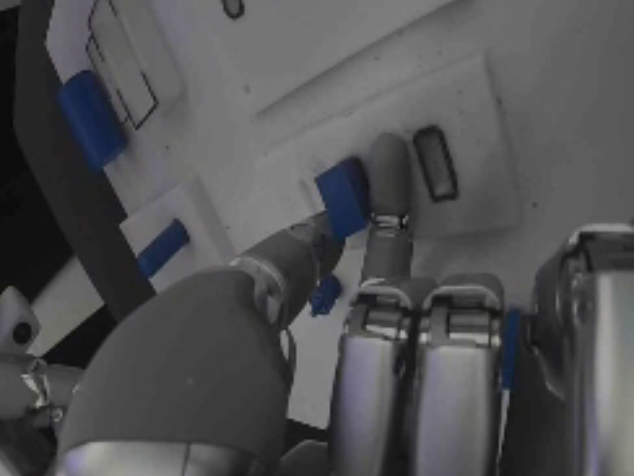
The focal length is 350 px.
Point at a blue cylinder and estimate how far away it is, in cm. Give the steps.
Position in the image: (84, 100)
Edges: (72, 79), (113, 160)
Size in pixels = √((113 − 72)² + (160 − 79)²) = 91 px
Real size ≈ 6.0 cm
Distance = focal length × real size / size in pixels = 350 × 6.0 / 91 = 23.1 cm
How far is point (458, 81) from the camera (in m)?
0.100
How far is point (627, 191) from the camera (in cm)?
9.0
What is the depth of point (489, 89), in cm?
9.7
